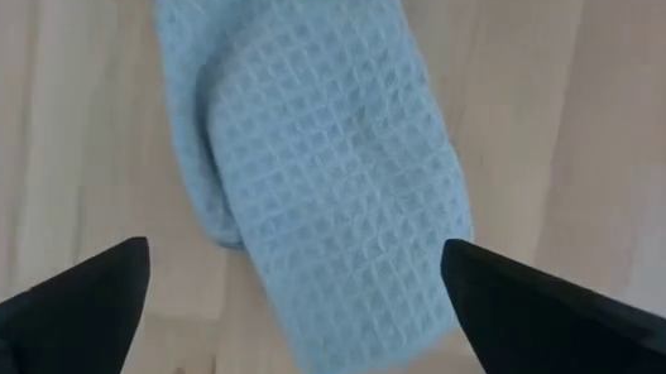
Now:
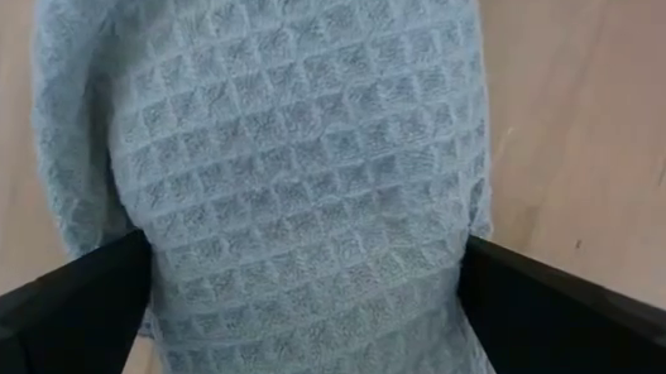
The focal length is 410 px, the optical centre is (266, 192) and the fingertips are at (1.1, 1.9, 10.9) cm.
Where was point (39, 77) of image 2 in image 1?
[173, 100]
